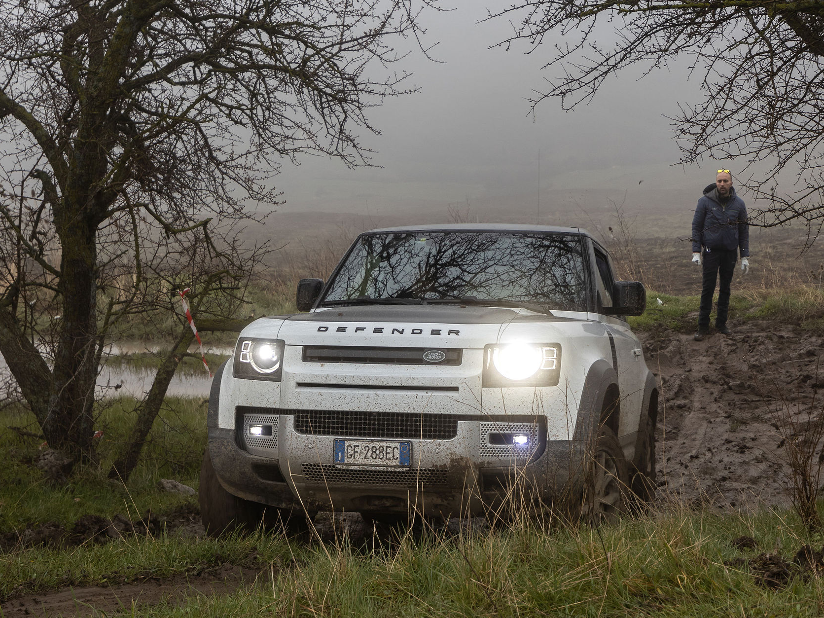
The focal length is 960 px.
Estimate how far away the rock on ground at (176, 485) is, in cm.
888.3
